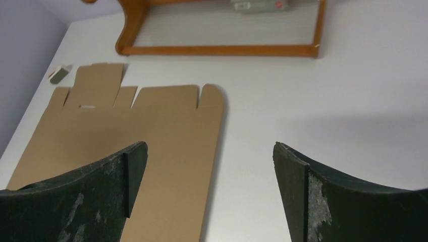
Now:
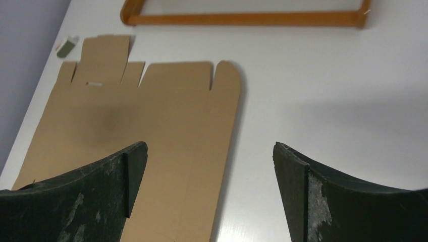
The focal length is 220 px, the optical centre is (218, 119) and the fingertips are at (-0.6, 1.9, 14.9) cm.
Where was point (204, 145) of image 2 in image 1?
[192, 156]
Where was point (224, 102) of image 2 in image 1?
[209, 118]
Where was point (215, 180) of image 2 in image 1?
[203, 188]
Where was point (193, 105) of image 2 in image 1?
[181, 122]
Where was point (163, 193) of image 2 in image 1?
[154, 202]
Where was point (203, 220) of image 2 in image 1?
[192, 226]
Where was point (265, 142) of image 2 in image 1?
[248, 151]
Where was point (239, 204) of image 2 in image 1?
[225, 209]
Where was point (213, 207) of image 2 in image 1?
[201, 213]
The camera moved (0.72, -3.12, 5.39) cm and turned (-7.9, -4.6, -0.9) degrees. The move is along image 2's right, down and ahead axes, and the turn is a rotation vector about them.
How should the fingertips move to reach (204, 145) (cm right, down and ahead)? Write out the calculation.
Match in image 1: (192, 156)
Lens distortion: small
With the camera's turn undone = (192, 156) rotated by (7.9, 4.6, 0.9) degrees = (210, 125)
Parallax in y = 125 - 145 = -20 px
Pixels from centre = 125 - 119 = 6 px
Depth = (focal length · move down - pixels from centre · move ahead) / parallax = (220 · (-3.12) - 6 · 5.39) / (-20) = (-686.4 - 32.34) / (-20) = -718.74 / (-20) = 35.9 cm
Right of the camera = (x - centre x) · depth / focal length = (204 - 218) · 35.9 / 220 = -2.3 cm
Down from the camera = (y - centre y) · depth / focal length = (145 - 119) · 35.9 / 220 = 4.2 cm
Offset = (right, down, depth) - fingertips = (-2.3, 4.2, 35.9) - (-0.6, 1.9, 14.9) = (-1.7, 2.3, 21.0) cm
If I closed now, would that point be between the fingertips? no
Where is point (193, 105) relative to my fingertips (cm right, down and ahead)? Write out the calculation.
Match in image 1: (181, 122)
Lens distortion: small
With the camera's turn undone = (181, 122) rotated by (7.9, 4.6, 0.9) degrees = (199, 91)
Parallax in y = 91 - 105 = -14 px
Pixels from centre = 91 - 119 = -28 px
Depth = (focal length · move down - pixels from centre · move ahead) / parallax = (220 · (-3.12) - (-28) · 5.39) / (-14) = (-686.4 - (-150.92)) / (-14) = -535.48 / (-14) = 38.2 cm
Right of the camera = (x - centre x) · depth / focal length = (193 - 218) · 38.2 / 220 = -4.3 cm
Down from the camera = (y - centre y) · depth / focal length = (105 - 119) · 38.2 / 220 = -2.4 cm
Offset = (right, down, depth) - fingertips = (-4.3, -2.4, 38.2) - (-0.6, 1.9, 14.9) = (-3.7, -4.3, 23.3) cm
If I closed now, would that point be between the fingertips? no
